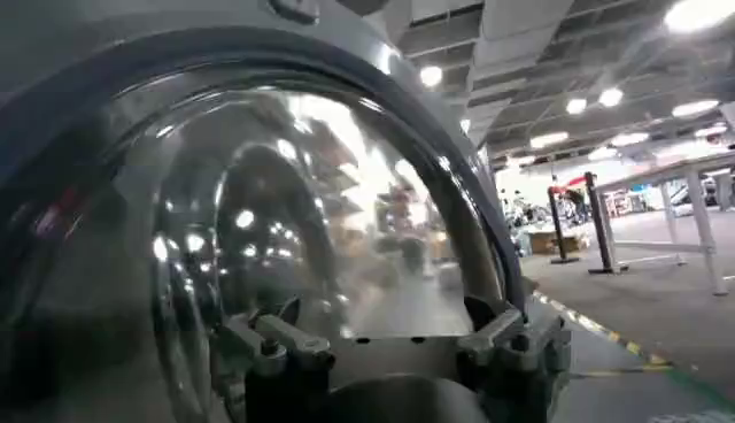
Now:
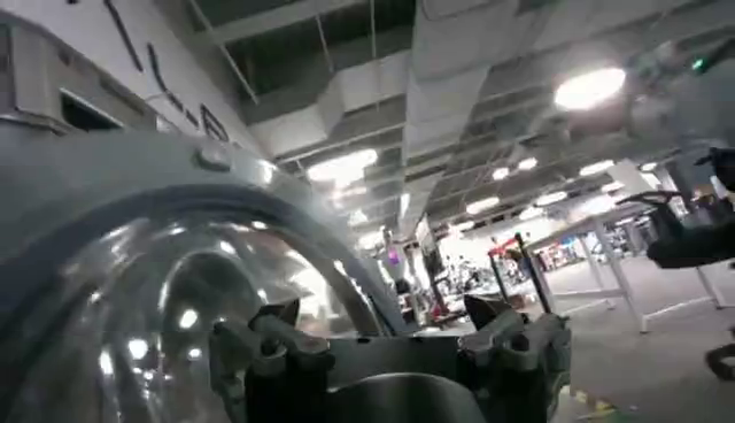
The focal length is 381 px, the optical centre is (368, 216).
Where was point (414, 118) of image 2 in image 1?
[488, 34]
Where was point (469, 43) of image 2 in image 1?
out of view
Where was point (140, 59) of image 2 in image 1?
out of view
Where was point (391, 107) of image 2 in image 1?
[462, 19]
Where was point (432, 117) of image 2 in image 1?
[509, 34]
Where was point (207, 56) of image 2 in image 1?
out of view
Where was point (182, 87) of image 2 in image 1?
out of view
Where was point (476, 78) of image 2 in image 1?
out of view
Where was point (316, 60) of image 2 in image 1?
out of view
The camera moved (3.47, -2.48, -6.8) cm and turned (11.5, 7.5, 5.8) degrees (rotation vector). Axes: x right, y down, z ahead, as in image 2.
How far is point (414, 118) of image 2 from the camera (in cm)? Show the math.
Same point in image 1: (488, 34)
Lens distortion: small
Corrected for the turn = (488, 34) rotated by (-11.5, -7.5, -5.8) degrees = (415, 117)
Parallax in x = 415 - 414 = 1 px, too small to triangulate
Depth ~ 598.9 cm
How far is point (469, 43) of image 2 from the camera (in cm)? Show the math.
Same point in image 1: out of view, so can't triangulate
Depth ~ 448.1 cm
